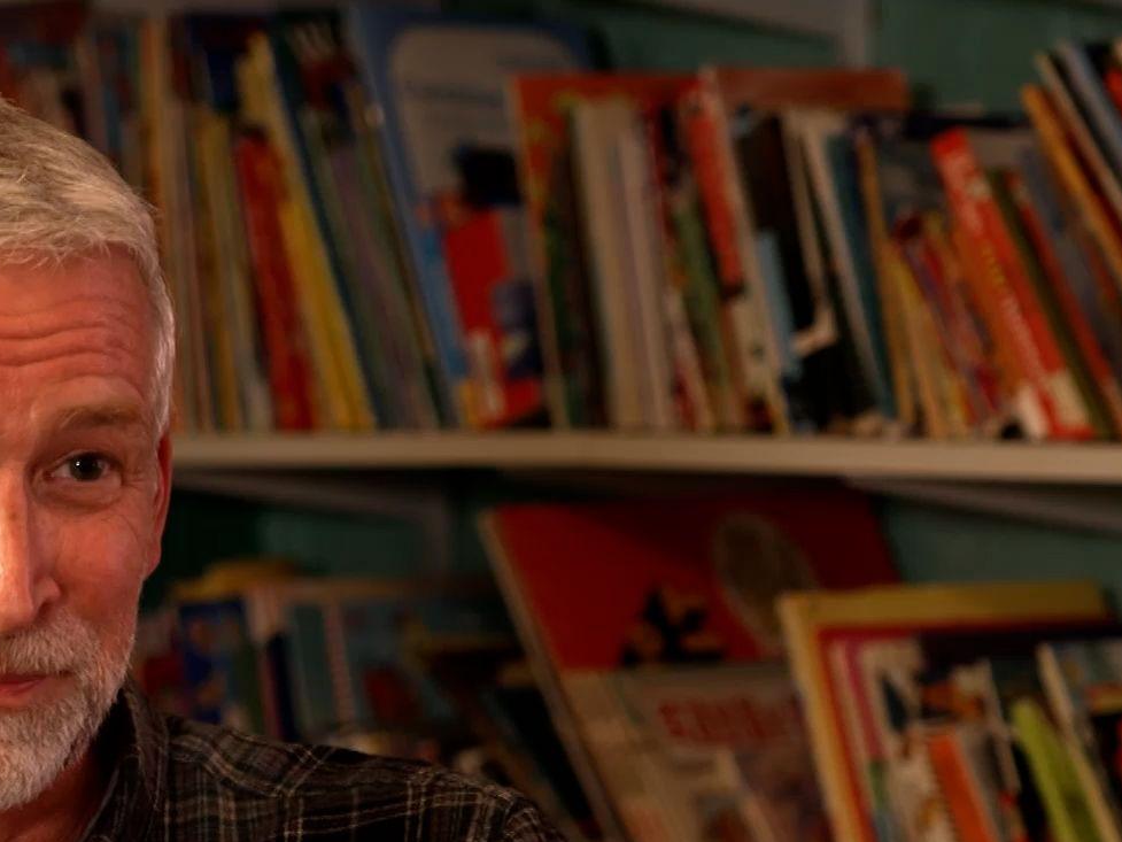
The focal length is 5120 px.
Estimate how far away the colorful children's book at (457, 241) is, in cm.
249.7
